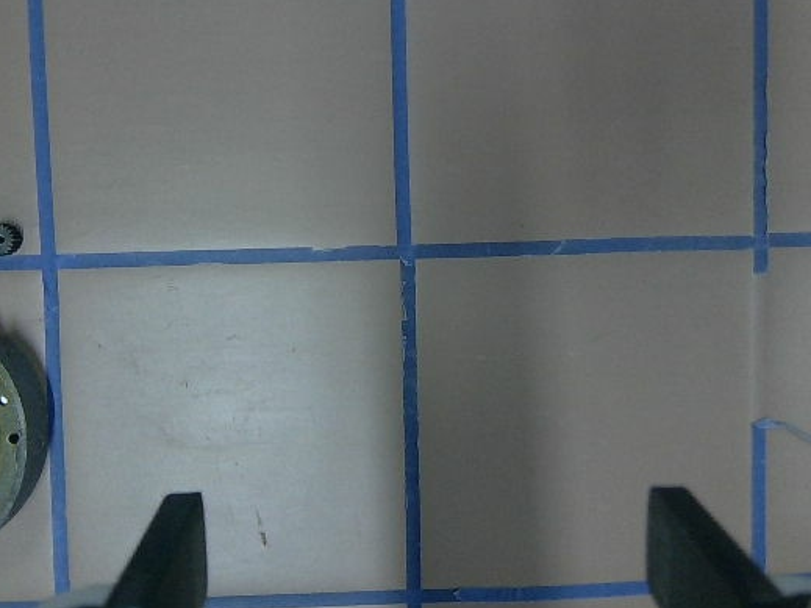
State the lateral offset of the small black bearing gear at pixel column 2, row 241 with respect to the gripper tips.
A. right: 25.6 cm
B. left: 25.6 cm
B
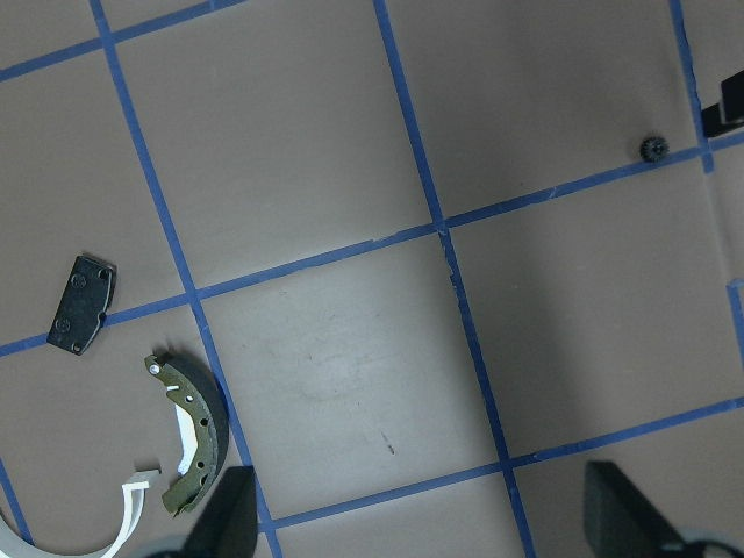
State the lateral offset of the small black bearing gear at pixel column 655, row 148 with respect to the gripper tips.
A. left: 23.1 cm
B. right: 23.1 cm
B
